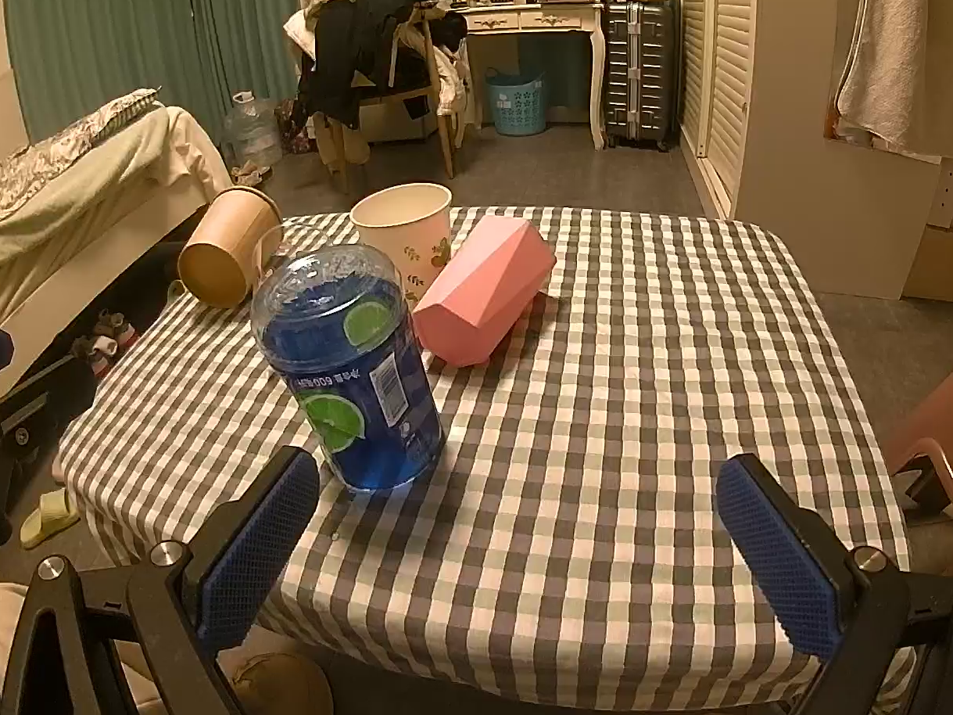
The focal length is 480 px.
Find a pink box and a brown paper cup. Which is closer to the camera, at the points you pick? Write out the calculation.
Pink box: pixel (504, 260), depth: about 30.5 cm
Brown paper cup: pixel (227, 249), depth: about 34.7 cm
Comparison: 30.5 < 34.7
Closer to the camera: pink box
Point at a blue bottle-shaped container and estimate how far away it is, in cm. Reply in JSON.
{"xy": [331, 320], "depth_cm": 18.0}
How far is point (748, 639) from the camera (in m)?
0.152
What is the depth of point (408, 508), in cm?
22.2
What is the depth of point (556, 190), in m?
1.820
